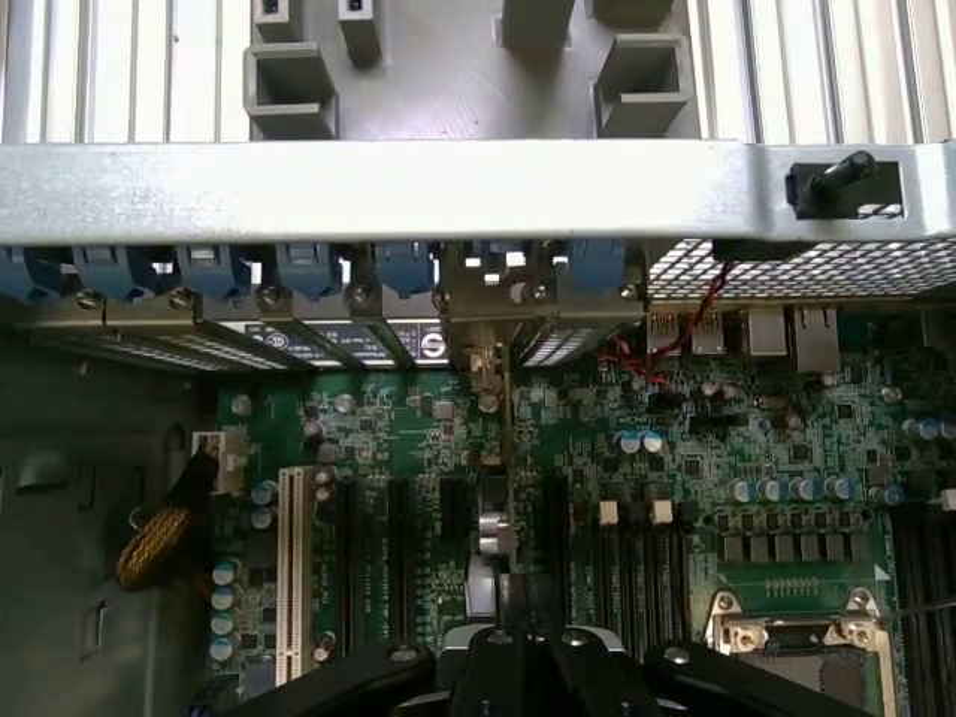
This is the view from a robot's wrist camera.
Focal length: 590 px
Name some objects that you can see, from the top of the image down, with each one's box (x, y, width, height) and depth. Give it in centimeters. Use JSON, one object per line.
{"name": "gray plastic block", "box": [339, 0, 43, 67], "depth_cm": 25.2}
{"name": "gray plastic block", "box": [593, 34, 100, 103], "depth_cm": 25.6}
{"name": "gray plastic block", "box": [243, 43, 95, 97], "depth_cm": 25.0}
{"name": "blue plastic clip", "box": [569, 239, 57, 55], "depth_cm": 12.5}
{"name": "blue plastic clip", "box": [375, 242, 60, 57], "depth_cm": 12.3}
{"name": "blue plastic clip", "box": [276, 243, 66, 59], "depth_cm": 12.1}
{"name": "blue plastic clip", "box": [176, 245, 75, 57], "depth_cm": 12.2}
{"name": "blue plastic clip", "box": [72, 246, 86, 56], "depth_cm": 12.1}
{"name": "blue plastic clip", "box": [0, 248, 64, 57], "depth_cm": 12.0}
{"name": "red wire", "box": [599, 261, 134, 127], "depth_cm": 23.5}
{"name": "green circuit board", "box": [214, 335, 742, 339], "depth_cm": 24.1}
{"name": "white expansion slot", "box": [275, 466, 40, 221], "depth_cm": 22.4}
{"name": "black memory slot", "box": [541, 475, 31, 149], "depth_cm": 23.1}
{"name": "black memory slot", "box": [387, 479, 30, 162], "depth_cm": 23.3}
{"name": "black memory slot", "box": [336, 482, 30, 172], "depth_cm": 23.1}
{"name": "black memory slot", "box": [618, 523, 23, 134], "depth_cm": 23.2}
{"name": "black memory slot", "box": [592, 526, 20, 103], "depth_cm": 23.2}

